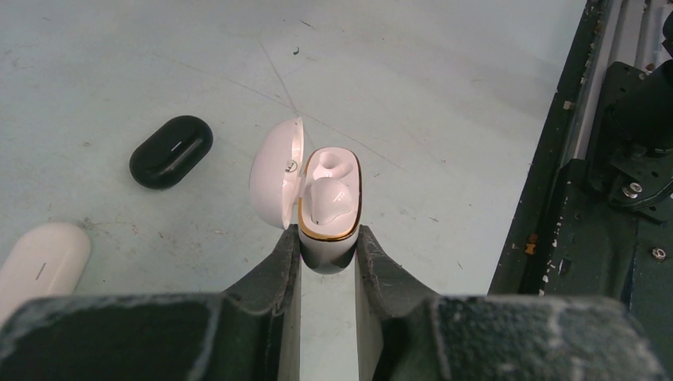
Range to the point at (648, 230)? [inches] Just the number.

11.0

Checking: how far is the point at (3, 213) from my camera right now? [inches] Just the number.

9.2

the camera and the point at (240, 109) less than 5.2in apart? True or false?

False.

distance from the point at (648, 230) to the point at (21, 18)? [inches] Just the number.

23.5

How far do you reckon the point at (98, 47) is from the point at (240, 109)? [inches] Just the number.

6.1

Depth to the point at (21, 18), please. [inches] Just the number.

12.8

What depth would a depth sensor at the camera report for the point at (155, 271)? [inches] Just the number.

8.9

